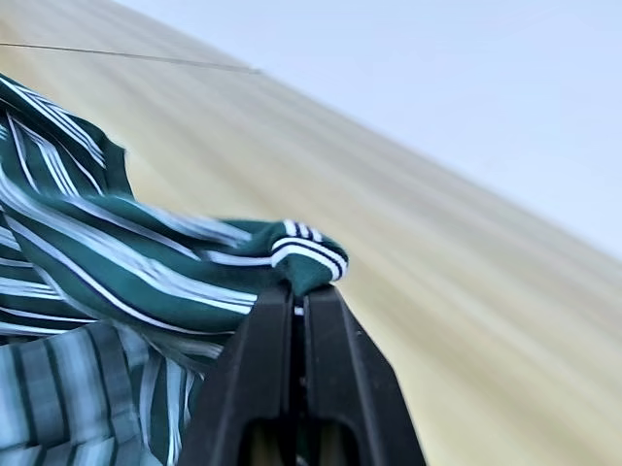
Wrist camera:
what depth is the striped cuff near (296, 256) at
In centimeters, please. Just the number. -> 8.8
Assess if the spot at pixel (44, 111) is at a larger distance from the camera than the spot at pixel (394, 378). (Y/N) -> Y
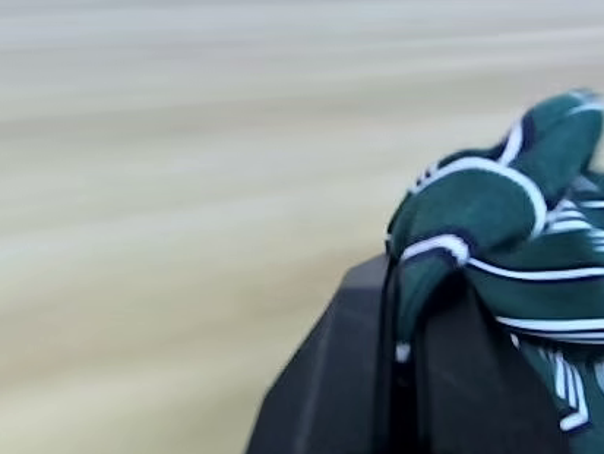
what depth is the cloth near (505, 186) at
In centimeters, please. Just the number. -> 7.8
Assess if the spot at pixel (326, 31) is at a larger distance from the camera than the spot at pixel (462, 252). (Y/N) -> Y
